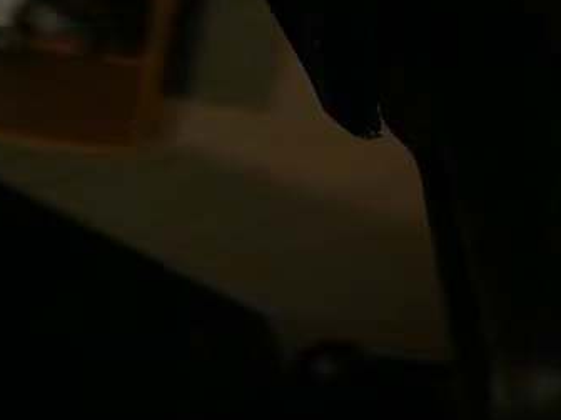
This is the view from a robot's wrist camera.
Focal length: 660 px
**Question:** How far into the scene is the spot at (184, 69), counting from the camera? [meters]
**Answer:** 0.888 meters

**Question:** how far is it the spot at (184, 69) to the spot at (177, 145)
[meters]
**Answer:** 0.120 meters

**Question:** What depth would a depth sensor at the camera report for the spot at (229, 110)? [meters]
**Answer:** 0.929 meters

